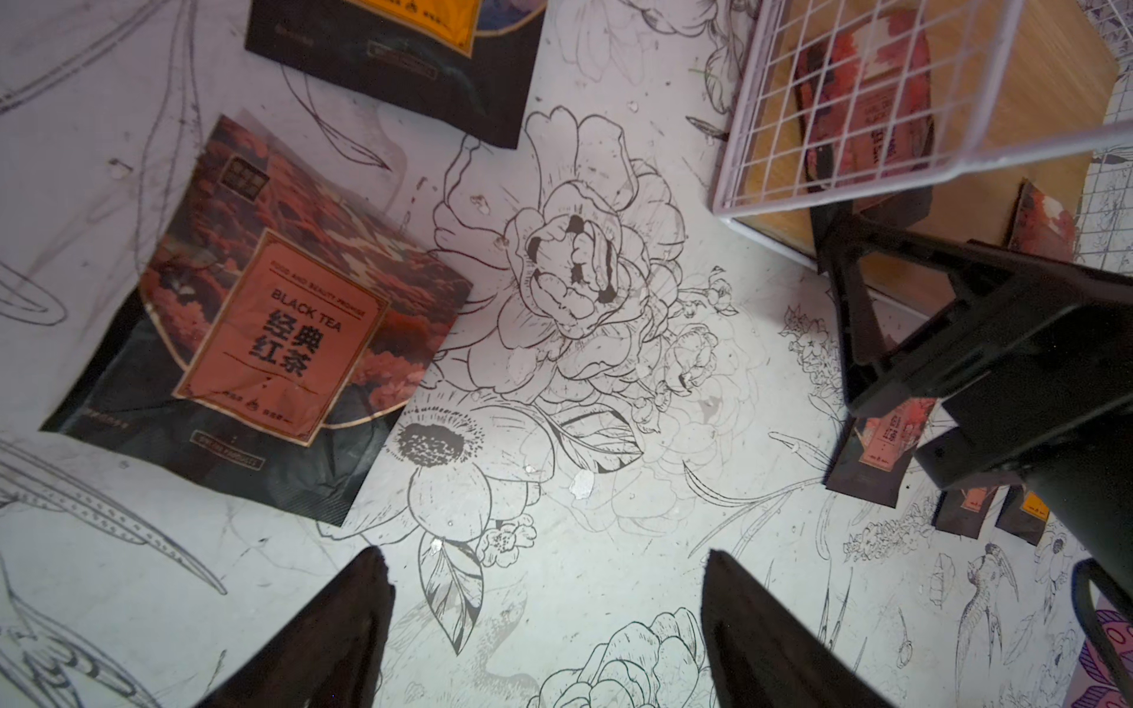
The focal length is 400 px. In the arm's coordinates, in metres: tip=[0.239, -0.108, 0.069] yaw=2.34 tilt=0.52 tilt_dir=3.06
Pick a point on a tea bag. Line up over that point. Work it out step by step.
Tea bag: at (269, 363)
Going straight down, the gripper lands at: (485, 467)
Error right in the picture ≈ -0.064 m
Error up in the picture ≈ 0.044 m
Picture right, in the arm's axes = (cos(yaw), sin(yaw)) = (cos(2.34), sin(2.34)) = (-0.696, 0.718)
Picture up, in the arm's axes = (-sin(yaw), cos(yaw)) = (-0.718, -0.696)
Move = error right * picture right + error up * picture up = -0.064 * (-0.696, 0.718) + 0.044 * (-0.718, -0.696) = (0.013, -0.077) m
Target = tip + move = (0.239, -0.108) + (0.013, -0.077) = (0.252, -0.185) m
Distance to move = sqrt(0.013^2 + (-0.077)^2) = 0.078 m
Lined up already (within 0.02 m)? 0.078 >= 0.02, so no
